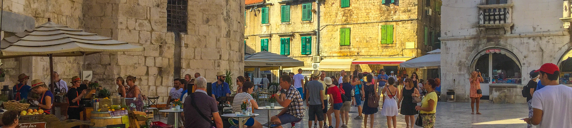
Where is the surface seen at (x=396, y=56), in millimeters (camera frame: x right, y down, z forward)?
(5873, -381, 25125)

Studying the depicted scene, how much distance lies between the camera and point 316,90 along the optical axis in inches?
344

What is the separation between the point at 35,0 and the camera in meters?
9.59

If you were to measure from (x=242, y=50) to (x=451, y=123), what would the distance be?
7.44m

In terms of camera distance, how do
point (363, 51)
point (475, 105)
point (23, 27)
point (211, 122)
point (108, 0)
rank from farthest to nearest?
point (363, 51), point (475, 105), point (108, 0), point (23, 27), point (211, 122)

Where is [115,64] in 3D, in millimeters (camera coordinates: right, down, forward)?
(-4241, 9, 11805)

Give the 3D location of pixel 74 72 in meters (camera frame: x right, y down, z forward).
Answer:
(-5.09, 0.21, 11.41)

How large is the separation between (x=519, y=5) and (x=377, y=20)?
31.5ft

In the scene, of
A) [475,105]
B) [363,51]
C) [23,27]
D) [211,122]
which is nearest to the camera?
[211,122]

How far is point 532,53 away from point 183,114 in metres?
12.8

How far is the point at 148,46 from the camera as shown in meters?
12.2

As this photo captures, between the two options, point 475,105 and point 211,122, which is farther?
point 475,105

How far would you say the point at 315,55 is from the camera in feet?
91.4

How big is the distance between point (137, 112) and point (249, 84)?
6.47 ft

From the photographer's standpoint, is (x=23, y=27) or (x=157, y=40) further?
(x=157, y=40)

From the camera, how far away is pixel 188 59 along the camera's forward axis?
13.0 metres

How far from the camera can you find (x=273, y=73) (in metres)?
29.6

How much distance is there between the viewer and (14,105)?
6.31 m

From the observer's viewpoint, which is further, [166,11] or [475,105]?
[475,105]

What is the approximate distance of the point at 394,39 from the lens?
2516 cm

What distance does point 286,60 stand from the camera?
714 inches

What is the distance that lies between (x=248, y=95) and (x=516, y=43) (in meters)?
12.6

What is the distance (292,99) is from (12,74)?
19.0ft
